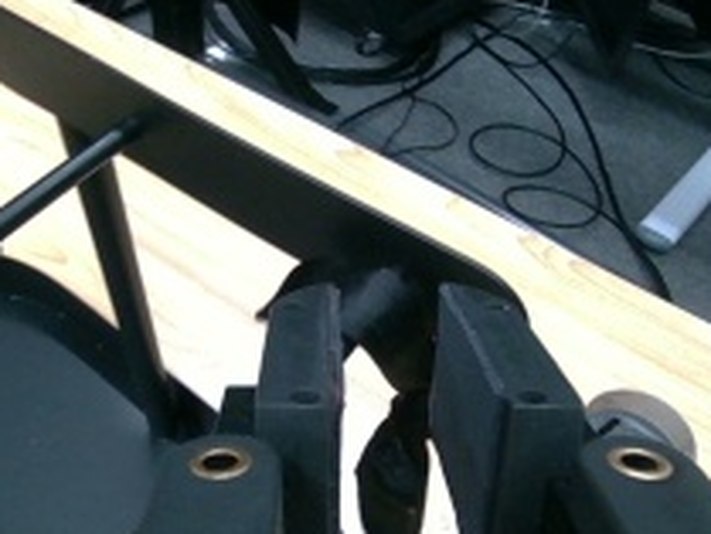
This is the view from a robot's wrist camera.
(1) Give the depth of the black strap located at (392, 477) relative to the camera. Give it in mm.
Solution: 147
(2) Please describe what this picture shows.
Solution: Two black gripper fingers reach toward a dark, flexible item beside a black frame with rods, above a pale surface, with loose cables on the grey floor behind.
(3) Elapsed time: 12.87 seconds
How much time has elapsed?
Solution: 12.87 seconds
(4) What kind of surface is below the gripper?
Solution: A light wood-look tabletop
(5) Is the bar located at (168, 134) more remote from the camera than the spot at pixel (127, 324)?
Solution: no
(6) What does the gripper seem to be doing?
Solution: It seems to be handling a dark, flexible item next to a black frame.
